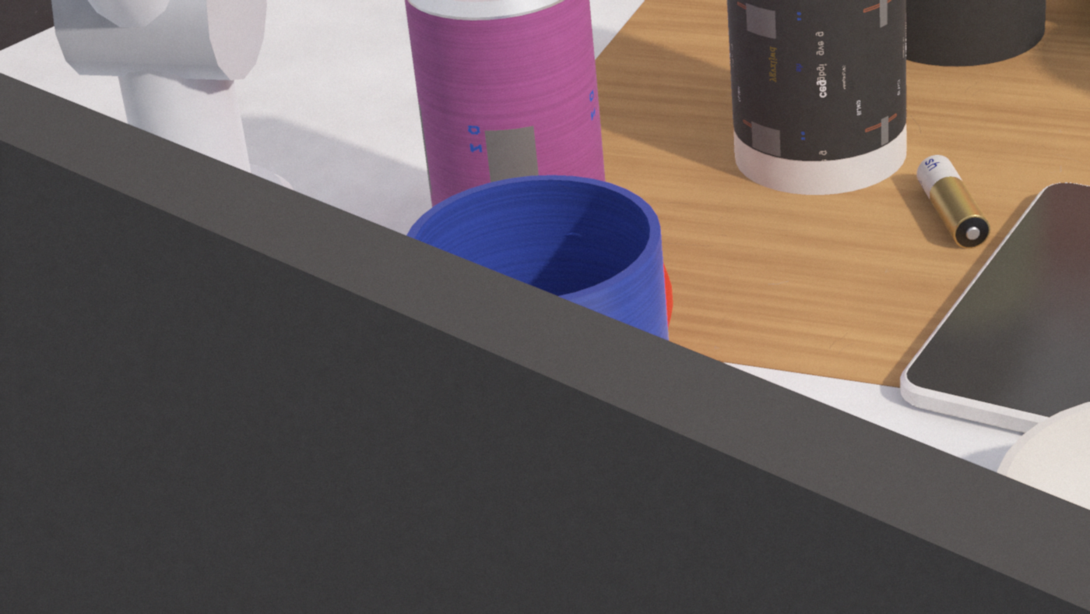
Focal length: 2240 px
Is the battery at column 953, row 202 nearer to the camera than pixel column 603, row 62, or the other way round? The battery at column 953, row 202.
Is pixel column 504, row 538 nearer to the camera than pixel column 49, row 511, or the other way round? Pixel column 504, row 538.
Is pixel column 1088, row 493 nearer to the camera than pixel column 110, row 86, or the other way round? Pixel column 1088, row 493.
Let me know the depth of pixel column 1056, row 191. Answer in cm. 85 centimetres.
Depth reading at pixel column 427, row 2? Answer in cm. 78 centimetres.
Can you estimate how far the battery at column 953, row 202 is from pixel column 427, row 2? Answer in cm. 21 centimetres.
